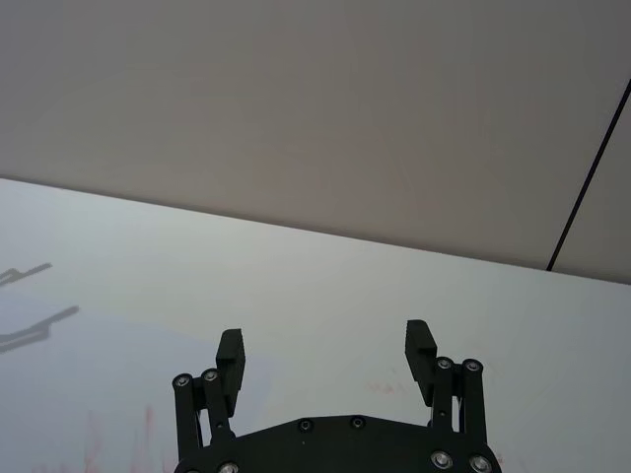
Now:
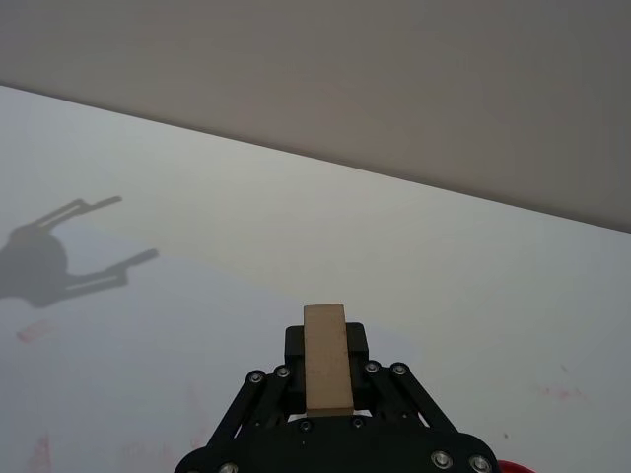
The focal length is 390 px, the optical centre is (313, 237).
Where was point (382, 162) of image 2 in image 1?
[277, 216]
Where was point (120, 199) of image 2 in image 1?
[50, 266]
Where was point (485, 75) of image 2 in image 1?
[337, 146]
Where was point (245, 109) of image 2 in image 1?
[161, 180]
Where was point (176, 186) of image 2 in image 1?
[100, 250]
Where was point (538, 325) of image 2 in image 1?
[382, 339]
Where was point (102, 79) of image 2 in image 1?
[37, 160]
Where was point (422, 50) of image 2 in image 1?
[288, 130]
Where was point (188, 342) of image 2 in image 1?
[96, 379]
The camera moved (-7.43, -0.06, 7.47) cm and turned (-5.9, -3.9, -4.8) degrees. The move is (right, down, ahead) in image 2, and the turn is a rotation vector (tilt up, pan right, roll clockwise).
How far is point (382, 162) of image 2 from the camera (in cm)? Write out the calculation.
Match in image 1: (277, 216)
Lens distortion: small
Corrected for the turn = (277, 216) rotated by (5.9, 3.9, 4.8) degrees = (307, 174)
Shift in x = 307 − 382 = -75 px
Pixels from centre = 307 − 313 = -6 px
Depth = (focal length × move right − pixels from centre × move ahead) ÷ shift = (390 × (-7.43) − (-6) × 7.47) ÷ (-75) = (-2897.7 − (-44.82)) ÷ (-75) = -2852.88 ÷ (-75) = 38.0 cm
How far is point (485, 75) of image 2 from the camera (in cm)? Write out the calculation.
Match in image 1: (337, 146)
Lens distortion: small
Corrected for the turn = (337, 146) rotated by (5.9, 3.9, 4.8) degrees = (374, 105)
Shift in x = 374 − 485 = -111 px
Pixels from centre = 374 − 313 = 61 px
Depth = (focal length × move right − pixels from centre × move ahead) ÷ shift = (390 × (-7.43) − 61 × 7.47) ÷ (-111) = (-2897.7 − 455.67) ÷ (-111) = -3353.37 ÷ (-111) = 30.2 cm
